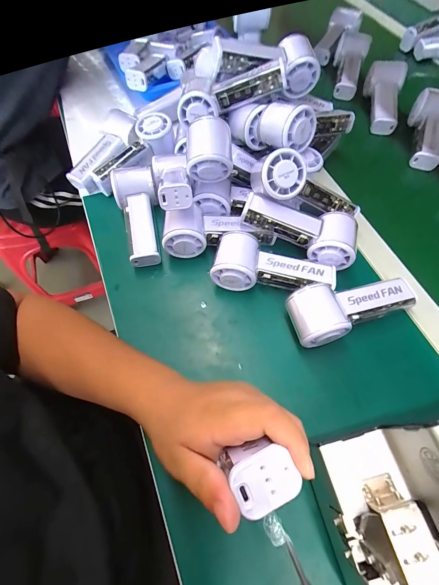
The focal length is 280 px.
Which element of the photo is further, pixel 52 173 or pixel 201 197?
pixel 52 173

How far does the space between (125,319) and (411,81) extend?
2.624 feet

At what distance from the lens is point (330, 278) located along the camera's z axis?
352 mm

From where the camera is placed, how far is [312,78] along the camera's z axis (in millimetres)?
407

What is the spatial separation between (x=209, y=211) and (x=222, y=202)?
0.02 meters

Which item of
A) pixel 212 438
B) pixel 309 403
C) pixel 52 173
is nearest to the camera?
pixel 212 438

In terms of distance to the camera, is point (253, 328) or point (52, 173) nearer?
point (253, 328)

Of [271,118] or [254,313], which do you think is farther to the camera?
[271,118]

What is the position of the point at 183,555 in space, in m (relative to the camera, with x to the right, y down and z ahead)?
(-0.033, 0.240, 0.257)

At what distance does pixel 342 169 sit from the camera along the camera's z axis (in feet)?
1.92

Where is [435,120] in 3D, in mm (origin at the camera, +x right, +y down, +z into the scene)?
(361, -289, 474)

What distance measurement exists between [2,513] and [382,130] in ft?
2.27

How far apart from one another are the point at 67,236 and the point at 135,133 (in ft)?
1.71

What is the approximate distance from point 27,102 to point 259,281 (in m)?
0.52

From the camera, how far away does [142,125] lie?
435mm

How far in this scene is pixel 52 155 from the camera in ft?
1.92

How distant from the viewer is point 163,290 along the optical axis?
38.4 centimetres

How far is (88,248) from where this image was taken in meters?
0.87

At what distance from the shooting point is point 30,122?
0.53 meters

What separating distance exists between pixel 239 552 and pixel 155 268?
0.32 metres

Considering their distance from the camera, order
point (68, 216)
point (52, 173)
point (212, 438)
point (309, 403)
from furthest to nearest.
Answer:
point (68, 216) > point (52, 173) > point (309, 403) > point (212, 438)

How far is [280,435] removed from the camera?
16.6 centimetres

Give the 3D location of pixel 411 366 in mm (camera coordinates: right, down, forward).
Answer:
(216, 83, 318)
